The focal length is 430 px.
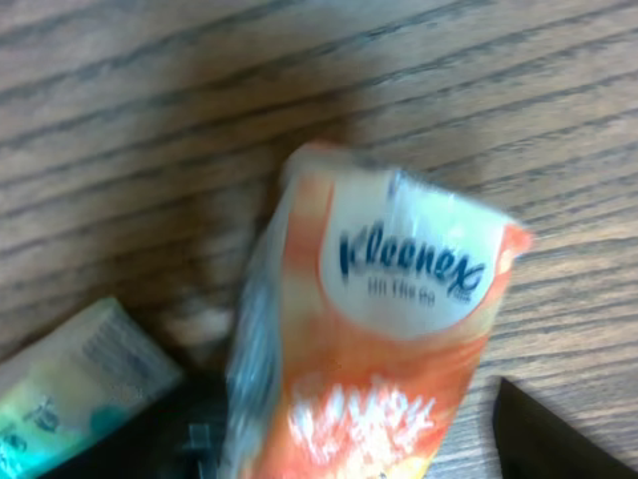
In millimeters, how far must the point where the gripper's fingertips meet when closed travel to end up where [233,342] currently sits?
35

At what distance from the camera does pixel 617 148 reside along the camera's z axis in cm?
10.3

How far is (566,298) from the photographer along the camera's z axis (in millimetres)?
118

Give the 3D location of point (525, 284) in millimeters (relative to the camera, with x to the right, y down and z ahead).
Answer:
(57, 12, 115)

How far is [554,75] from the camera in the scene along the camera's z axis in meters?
0.10

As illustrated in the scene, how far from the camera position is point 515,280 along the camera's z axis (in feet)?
0.38

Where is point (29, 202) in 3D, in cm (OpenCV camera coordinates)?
(-6.3, -0.8, 9.9)

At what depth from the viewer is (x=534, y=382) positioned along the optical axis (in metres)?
0.13

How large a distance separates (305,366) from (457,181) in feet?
0.19

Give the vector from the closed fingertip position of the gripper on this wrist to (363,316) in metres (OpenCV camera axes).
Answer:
(0.001, -0.020, -0.019)

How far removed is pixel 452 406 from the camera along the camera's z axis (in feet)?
0.28

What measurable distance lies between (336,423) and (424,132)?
65mm

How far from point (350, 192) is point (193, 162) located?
43 millimetres

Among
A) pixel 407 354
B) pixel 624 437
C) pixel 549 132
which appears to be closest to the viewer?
pixel 407 354

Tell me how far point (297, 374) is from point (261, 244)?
3.4cm

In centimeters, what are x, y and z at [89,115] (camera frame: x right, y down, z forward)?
(-4.7, -2.6, 9.3)

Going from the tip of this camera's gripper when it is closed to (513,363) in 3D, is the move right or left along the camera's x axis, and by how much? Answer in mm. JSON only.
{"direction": "right", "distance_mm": 52}

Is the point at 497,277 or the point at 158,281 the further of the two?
the point at 158,281

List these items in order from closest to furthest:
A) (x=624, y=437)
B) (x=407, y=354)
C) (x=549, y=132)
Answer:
(x=407, y=354)
(x=549, y=132)
(x=624, y=437)

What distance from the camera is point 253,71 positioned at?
9.2cm

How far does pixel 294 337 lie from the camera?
7.8 centimetres

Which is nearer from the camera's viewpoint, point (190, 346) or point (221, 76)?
point (221, 76)

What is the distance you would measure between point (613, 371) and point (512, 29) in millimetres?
109

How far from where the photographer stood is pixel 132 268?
106mm

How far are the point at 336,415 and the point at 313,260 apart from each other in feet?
0.10

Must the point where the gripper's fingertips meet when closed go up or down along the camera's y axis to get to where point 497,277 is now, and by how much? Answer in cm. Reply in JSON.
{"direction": "up", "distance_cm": 2.7}

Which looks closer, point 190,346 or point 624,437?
point 190,346
